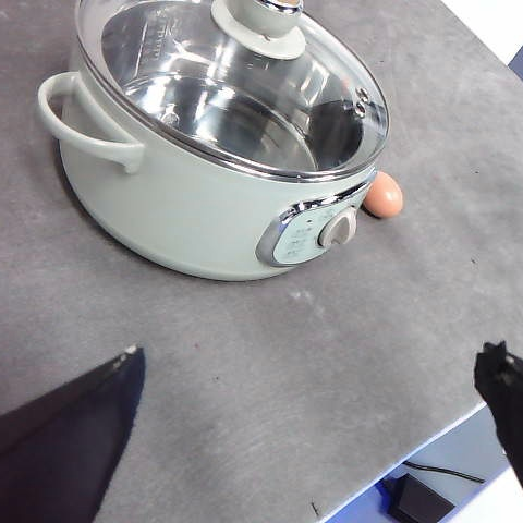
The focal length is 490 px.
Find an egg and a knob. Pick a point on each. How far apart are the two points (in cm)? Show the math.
Egg: pixel (384, 202), depth ~ 53.6 cm
Knob: pixel (340, 229), depth ~ 38.3 cm
Gap in the image plane ~ 6.8 cm
Depth gap = 53.6 - 38.3 = 15.3 cm
Distance = sqrt(gap in the image plane**2 + depth gap**2) = sqrt(6.8**2 + 15.3**2) = 16.7 cm
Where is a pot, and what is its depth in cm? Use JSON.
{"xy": [221, 128], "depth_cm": 49.0}
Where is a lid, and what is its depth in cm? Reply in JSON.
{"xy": [301, 117], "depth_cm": 48.3}
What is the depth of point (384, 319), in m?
0.47
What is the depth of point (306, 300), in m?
0.44
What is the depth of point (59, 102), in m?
0.34
